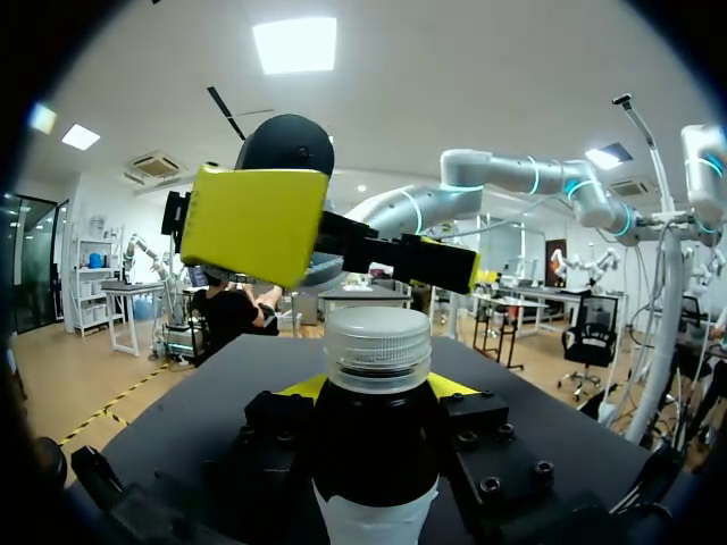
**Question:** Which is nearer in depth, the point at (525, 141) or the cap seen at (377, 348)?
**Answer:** cap seen at (377, 348)

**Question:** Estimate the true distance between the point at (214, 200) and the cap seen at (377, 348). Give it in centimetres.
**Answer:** 8

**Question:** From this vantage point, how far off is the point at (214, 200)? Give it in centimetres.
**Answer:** 7

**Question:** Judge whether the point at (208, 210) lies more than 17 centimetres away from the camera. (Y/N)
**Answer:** N

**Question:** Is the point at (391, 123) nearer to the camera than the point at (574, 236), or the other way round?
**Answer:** point at (391, 123)

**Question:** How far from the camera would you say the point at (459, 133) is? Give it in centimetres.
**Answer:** 229

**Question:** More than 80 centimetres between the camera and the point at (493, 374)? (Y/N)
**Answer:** N

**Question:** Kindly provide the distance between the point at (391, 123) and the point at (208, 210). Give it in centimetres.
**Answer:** 282

